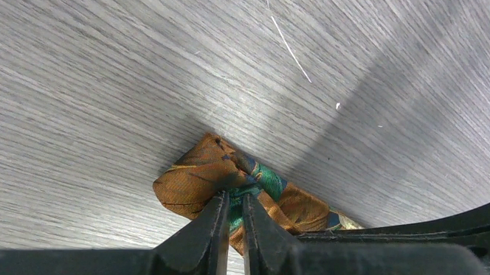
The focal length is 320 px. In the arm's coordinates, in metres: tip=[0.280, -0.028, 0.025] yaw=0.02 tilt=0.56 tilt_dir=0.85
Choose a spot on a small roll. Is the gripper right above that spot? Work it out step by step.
Small roll: at (222, 181)
Going straight down, the gripper lands at: (224, 184)
Error right in the picture ≈ -0.008 m
Error up in the picture ≈ 0.014 m
Picture right, in the arm's axes = (cos(yaw), sin(yaw)) = (cos(0.02), sin(0.02)) = (1.000, 0.020)
Picture up, in the arm's axes = (-sin(yaw), cos(yaw)) = (-0.020, 1.000)
Move = error right × picture right + error up × picture up = -0.008 × (1.000, 0.020) + 0.014 × (-0.020, 1.000) = (-0.008, 0.014) m
Goal = tip + move = (0.280, -0.028) + (-0.008, 0.014) = (0.272, -0.014) m
Distance to move = √((-0.008)² + 0.014²) = 0.016 m
Lined up (within 0.02 m)? 0.016 < 0.02, so yes
